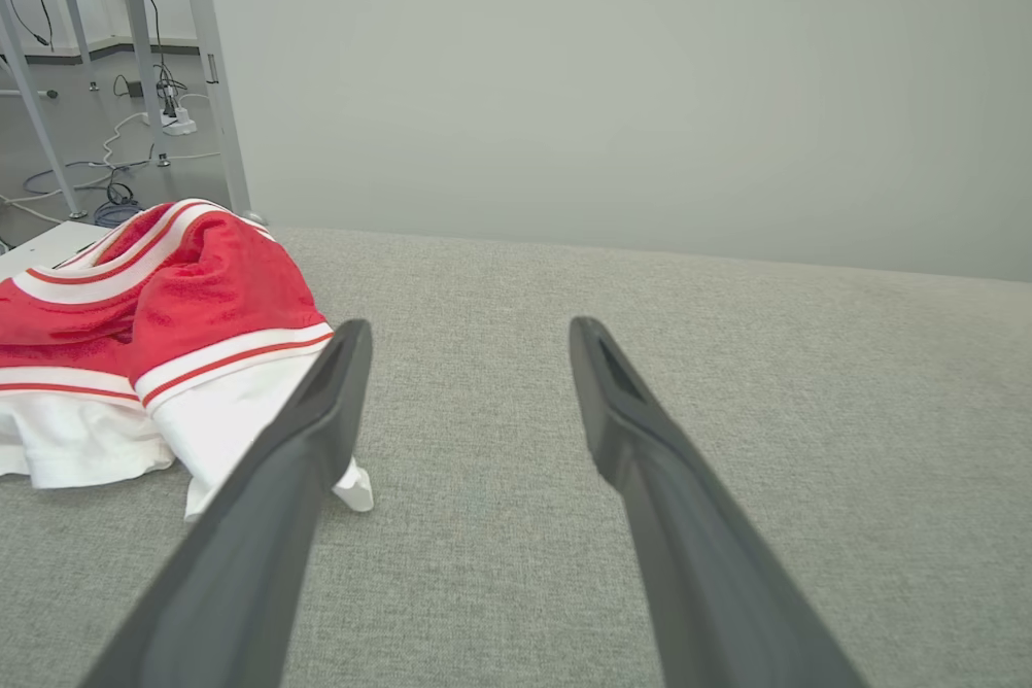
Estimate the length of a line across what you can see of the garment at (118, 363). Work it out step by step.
Physical size ≈ 15.7 cm
Endpoints: (31, 481), (231, 212)
Size in the image = √((231 - 31)² + (481 - 212)²) = 335 px
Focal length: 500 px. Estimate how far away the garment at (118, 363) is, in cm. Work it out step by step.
Distance from the camera = focal length × physical size / size in the image = 500 × 15.7 / 335 = 23.4 cm
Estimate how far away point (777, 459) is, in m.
0.259
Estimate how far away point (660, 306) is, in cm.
37.0
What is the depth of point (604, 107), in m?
0.599
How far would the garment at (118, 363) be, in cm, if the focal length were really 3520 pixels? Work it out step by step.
Distance from the camera = focal length × physical size / size in the image = 3520 × 15.7 / 335 = 165.0 cm
